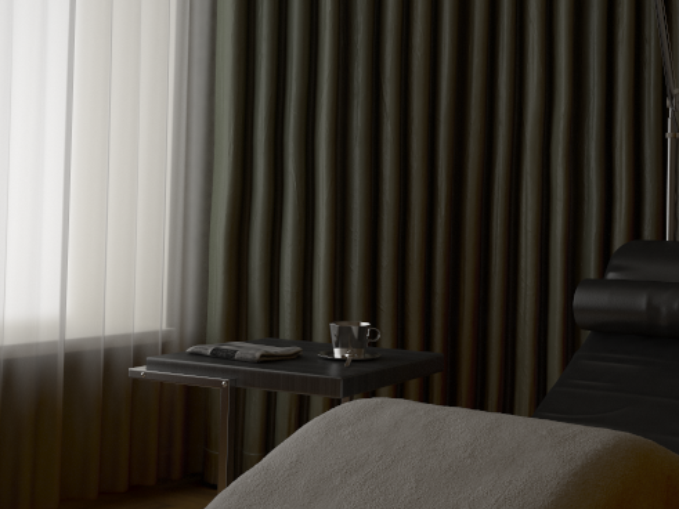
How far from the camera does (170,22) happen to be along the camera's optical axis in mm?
3660

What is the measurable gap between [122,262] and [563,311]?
54.1 inches

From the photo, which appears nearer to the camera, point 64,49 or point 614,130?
point 64,49

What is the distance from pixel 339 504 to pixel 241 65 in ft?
6.59

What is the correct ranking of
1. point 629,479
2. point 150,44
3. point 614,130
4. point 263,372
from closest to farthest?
point 629,479 → point 263,372 → point 150,44 → point 614,130

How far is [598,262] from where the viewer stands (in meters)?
3.84

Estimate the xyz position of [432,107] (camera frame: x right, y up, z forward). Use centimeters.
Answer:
(30, 47, 387)

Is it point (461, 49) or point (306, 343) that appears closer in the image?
point (306, 343)

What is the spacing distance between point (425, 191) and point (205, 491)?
3.68 feet

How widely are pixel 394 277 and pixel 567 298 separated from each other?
1.86 feet

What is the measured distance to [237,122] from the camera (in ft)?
12.2

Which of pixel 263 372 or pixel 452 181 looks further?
pixel 452 181

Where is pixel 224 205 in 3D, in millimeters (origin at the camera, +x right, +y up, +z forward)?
(-347, 151, 3729)

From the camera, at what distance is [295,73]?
12.2 ft

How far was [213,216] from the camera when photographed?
3.78 m

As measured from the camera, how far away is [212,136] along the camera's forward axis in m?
3.80

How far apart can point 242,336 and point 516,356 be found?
2.88 feet

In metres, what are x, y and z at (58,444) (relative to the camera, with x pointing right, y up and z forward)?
(-0.75, -0.51, 3.38)

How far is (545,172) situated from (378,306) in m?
0.71

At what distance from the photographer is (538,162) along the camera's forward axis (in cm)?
386

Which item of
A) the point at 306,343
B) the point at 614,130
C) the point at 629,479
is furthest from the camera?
the point at 614,130

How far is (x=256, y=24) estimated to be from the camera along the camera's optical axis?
372 centimetres

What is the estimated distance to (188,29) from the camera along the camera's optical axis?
12.1 ft
